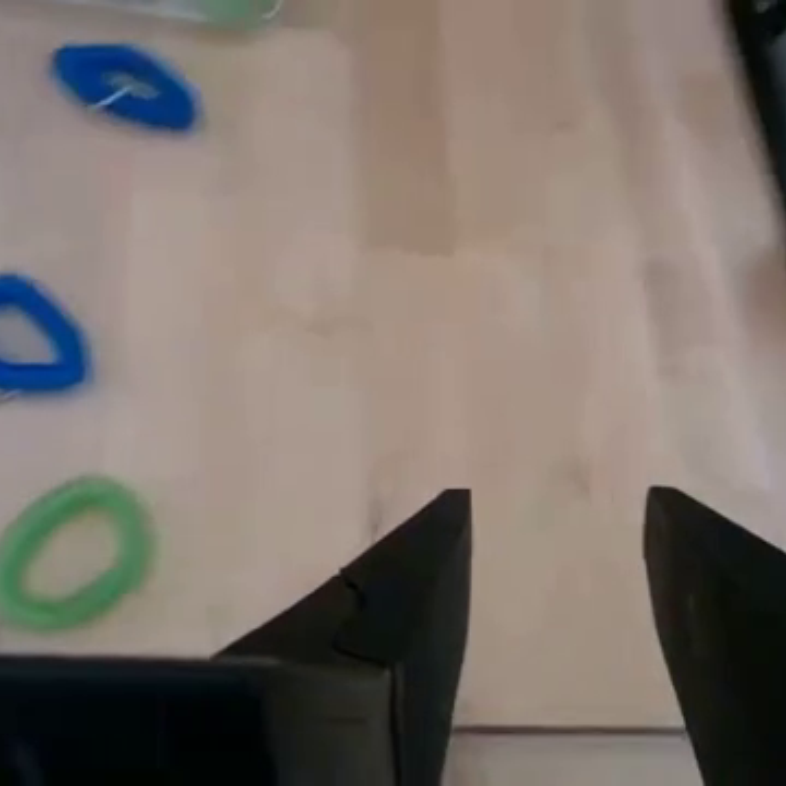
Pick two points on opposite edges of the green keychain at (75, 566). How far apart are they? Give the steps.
Real size ≈ 4.5 cm
Opposite edges: (32, 502), (104, 609)
Size in the image = sqrt((104 - 32)^2 + (609 - 502)^2) = 129 px
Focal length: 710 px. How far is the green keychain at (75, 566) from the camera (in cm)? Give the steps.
Depth = focal length * real size / size in the image = 710 * 4.5 / 129 = 24.8 cm
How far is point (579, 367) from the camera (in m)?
0.325
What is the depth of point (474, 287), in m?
0.326
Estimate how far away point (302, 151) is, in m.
0.330
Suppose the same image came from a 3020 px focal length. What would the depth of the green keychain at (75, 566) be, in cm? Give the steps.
Depth = focal length * real size / size in the image = 3020 * 4.5 / 129 = 105.3 cm
